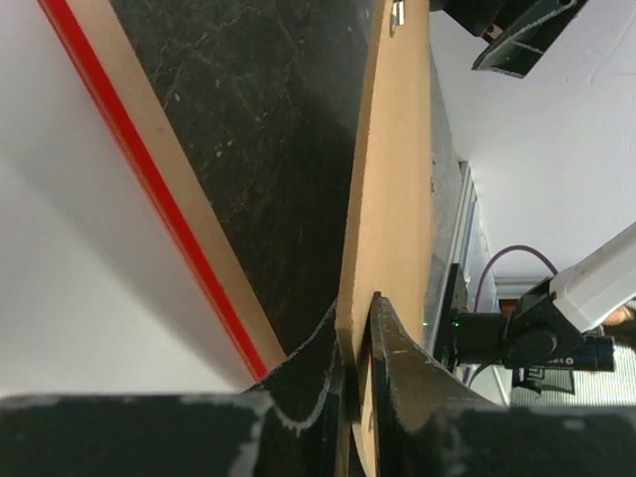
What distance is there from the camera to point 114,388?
17.9 centimetres

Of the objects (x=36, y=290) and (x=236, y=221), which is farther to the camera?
(x=236, y=221)

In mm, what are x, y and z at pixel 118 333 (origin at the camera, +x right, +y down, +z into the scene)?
(-71, 34, 182)

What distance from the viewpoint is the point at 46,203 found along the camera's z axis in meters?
0.16

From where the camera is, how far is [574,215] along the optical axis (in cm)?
77.9

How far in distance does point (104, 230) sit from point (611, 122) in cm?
69.6

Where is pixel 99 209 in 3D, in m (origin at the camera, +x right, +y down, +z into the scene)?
(-0.076, -0.010, 0.179)

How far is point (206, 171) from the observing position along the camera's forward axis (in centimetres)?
23.0

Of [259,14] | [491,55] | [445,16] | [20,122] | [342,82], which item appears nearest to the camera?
[20,122]

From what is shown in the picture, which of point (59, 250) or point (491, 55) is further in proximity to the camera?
point (491, 55)

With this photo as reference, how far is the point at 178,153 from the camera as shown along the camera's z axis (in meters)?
0.19

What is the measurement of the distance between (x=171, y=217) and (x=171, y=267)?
0.02 meters

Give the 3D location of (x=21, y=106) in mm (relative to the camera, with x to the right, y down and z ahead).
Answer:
(-89, -40, 158)

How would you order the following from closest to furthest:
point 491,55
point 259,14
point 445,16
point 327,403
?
point 327,403 < point 259,14 < point 491,55 < point 445,16

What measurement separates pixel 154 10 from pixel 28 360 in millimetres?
142

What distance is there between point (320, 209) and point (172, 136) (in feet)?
0.48

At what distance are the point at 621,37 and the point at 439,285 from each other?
1.257ft

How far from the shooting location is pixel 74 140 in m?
0.17

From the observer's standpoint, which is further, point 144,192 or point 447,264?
point 447,264

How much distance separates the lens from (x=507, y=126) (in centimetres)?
70.4

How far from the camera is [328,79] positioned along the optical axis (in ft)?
1.13

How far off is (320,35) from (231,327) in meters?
0.21

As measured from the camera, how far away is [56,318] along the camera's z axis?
163mm
